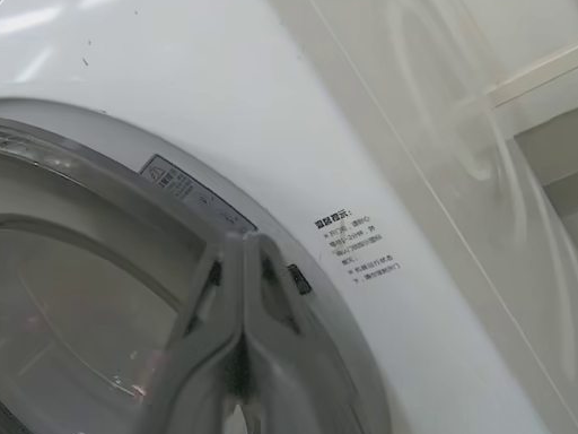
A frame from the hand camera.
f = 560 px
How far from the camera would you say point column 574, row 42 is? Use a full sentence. Along the camera's viewing axis, point column 574, row 42 is 115.8 cm out.
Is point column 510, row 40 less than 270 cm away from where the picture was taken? yes
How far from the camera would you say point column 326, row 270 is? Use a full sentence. Point column 326, row 270 lies at roughly 27.2 cm from the camera.
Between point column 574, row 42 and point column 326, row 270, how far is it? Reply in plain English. Straight-line distance, point column 326, row 270 to point column 574, row 42: 110.5 cm.
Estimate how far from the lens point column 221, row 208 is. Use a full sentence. From the lens, point column 221, row 208 is about 25.6 cm away.
